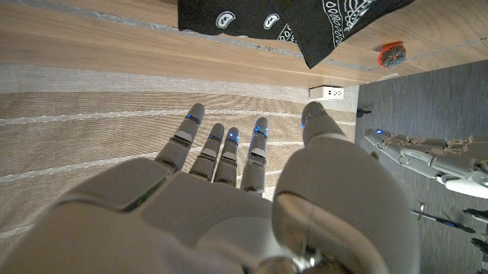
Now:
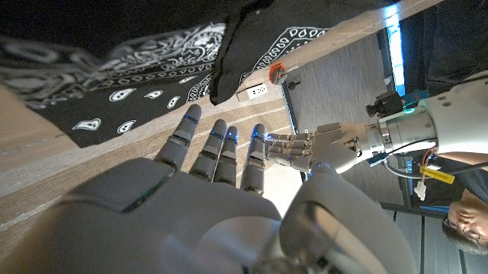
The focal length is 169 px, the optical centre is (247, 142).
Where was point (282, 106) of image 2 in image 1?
[352, 121]
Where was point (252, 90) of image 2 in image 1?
[328, 90]
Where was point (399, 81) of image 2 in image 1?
out of view
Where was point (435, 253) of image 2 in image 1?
out of view
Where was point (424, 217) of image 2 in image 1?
out of view
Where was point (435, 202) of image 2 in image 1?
out of view
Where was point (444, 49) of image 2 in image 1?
out of view
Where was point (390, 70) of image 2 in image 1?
out of view
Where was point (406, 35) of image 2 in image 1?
out of view
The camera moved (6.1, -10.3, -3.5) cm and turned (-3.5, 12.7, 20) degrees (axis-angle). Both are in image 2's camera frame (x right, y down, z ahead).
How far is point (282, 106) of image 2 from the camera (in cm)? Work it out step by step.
Match in image 1: (352, 121)
Lens distortion: small
Corrected for the turn = (352, 121) rotated by (3.5, -12.7, -20) degrees = (294, 87)
Parallax in y = 87 - 106 = -19 px
Pixels from centre = 87 - 142 = -55 px
Depth = (focal length * move down - pixels from centre * move ahead) / parallax = (169 * (-10.3) - (-55) * (-3.5)) / (-19) = (-1740.7 - 192.5) / (-19) = -1933.2 / (-19) = 101.7 cm
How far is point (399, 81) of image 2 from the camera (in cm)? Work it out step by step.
Match in image 1: out of view, so can't triangulate
Depth ~ 140.8 cm
